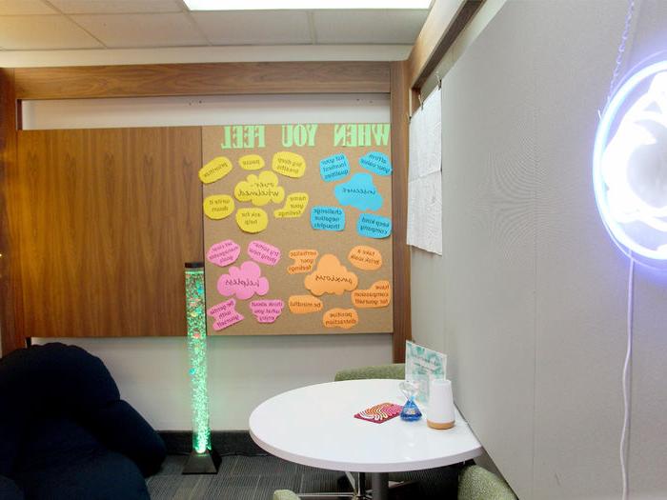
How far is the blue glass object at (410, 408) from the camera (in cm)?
170.9
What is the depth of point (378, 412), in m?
1.78
